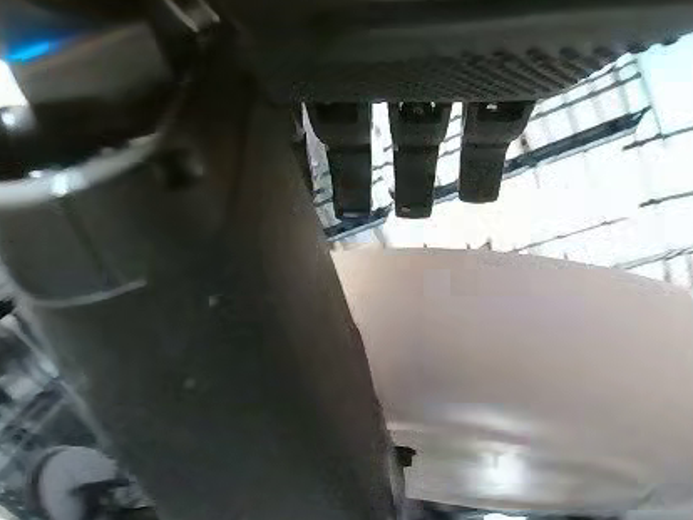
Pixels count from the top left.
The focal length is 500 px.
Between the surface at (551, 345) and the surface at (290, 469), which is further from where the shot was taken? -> the surface at (551, 345)
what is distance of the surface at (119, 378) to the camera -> 0.063m
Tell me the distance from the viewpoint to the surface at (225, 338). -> 0.061m
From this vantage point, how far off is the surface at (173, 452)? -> 0.069m
